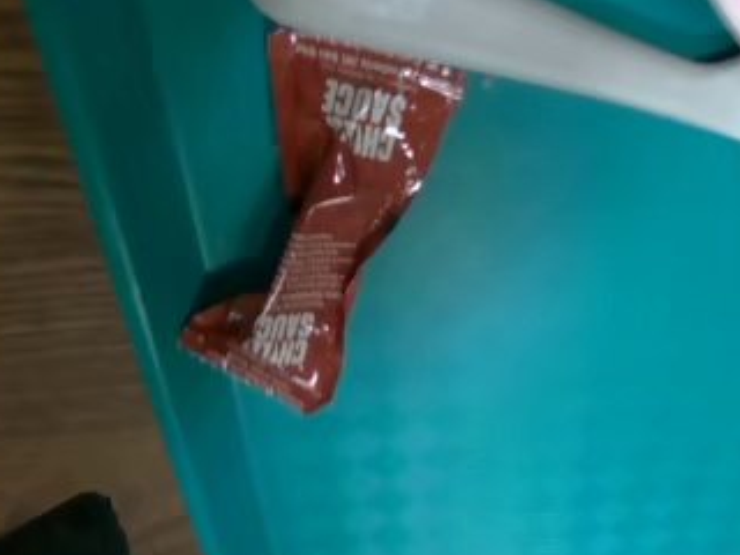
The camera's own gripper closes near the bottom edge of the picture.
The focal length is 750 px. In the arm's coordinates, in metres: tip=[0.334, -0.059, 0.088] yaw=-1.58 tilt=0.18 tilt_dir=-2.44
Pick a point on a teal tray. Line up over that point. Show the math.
Teal tray: at (683, 343)
Going straight down, the gripper lands at: (403, 213)
Offset right in the image ≈ 0.076 m
Offset up in the image ≈ -0.052 m
Image right, in the arm's axes = (cos(yaw), sin(yaw)) = (cos(-1.58), sin(-1.58)) = (-0.009, -1.000)
Image up, in the arm's axes = (-sin(yaw), cos(yaw)) = (1.000, -0.009)
Move = offset right · image right + offset up · image up = 0.076 · (-0.009, -1.000) + (-0.052) · (1.000, -0.009) = (-0.053, -0.076) m
Goal = tip + move = (0.334, -0.059) + (-0.053, -0.076) = (0.281, -0.135) m
Length of the move = √((-0.053)² + (-0.076)²) = 0.093 m
Lined up to begin with (within 0.02 m)? 0.093 ≥ 0.02, so no
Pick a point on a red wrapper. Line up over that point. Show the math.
Red wrapper: at (364, 102)
Going straight down, the gripper lands at: (403, 213)
Offset right in the image ≈ -0.007 m
Offset up in the image ≈ 0.026 m
Image right, in the arm's axes = (cos(yaw), sin(yaw)) = (cos(-1.58), sin(-1.58)) = (-0.009, -1.000)
Image up, in the arm's axes = (-sin(yaw), cos(yaw)) = (1.000, -0.009)
Move = offset right · image right + offset up · image up = -0.007 · (-0.009, -1.000) + 0.026 · (1.000, -0.009) = (0.026, 0.007) m
Goal = tip + move = (0.334, -0.059) + (0.026, 0.007) = (0.360, -0.052) m
Length of the move = √(0.026² + 0.007²) = 0.027 m
Lined up to begin with (within 0.02 m)? 0.027 ≥ 0.02, so no
